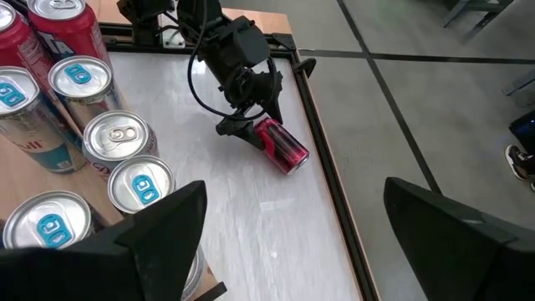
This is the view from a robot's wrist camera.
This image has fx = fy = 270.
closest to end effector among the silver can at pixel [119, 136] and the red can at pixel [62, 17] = silver can
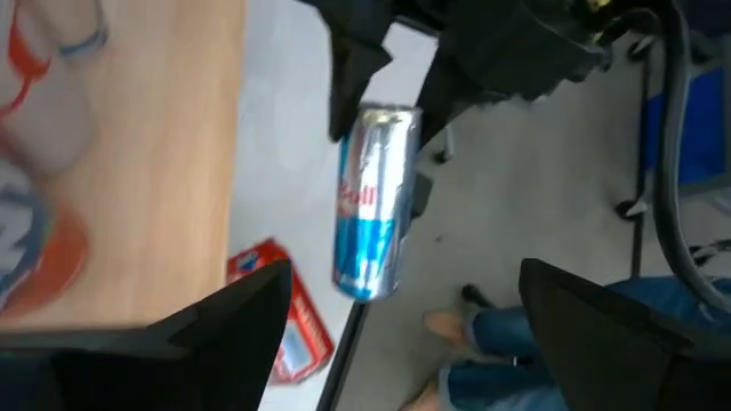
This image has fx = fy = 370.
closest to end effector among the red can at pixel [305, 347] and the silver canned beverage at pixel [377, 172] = silver canned beverage
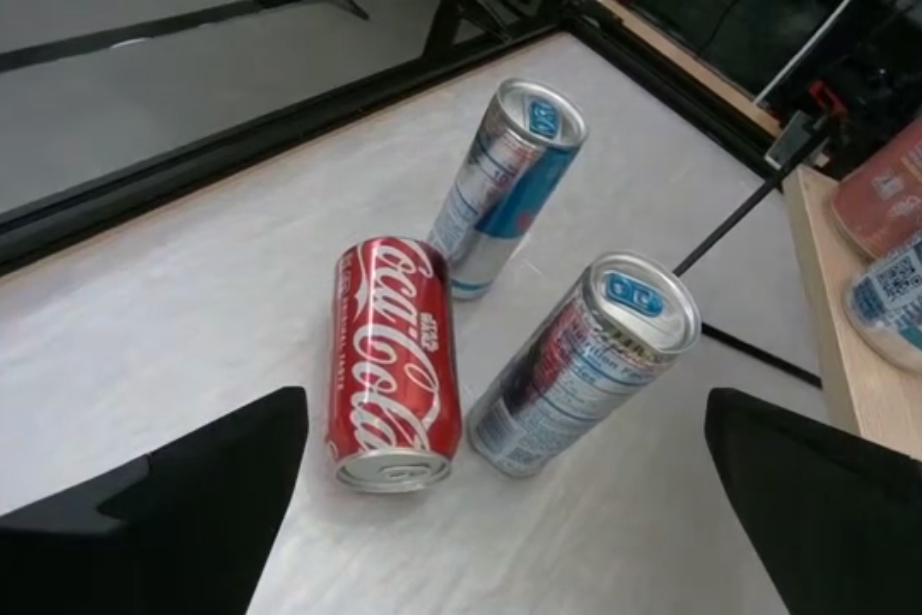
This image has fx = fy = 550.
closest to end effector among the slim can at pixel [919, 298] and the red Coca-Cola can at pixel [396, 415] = red Coca-Cola can
